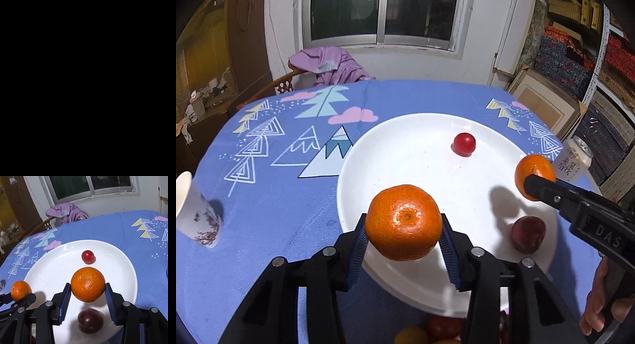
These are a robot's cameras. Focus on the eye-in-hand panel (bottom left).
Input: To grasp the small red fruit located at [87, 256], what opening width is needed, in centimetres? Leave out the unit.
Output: 3.0
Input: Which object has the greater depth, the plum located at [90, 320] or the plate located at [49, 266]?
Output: plate
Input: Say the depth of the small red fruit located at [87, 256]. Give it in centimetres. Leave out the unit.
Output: 22.4
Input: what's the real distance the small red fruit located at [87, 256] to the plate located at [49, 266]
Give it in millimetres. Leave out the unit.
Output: 115
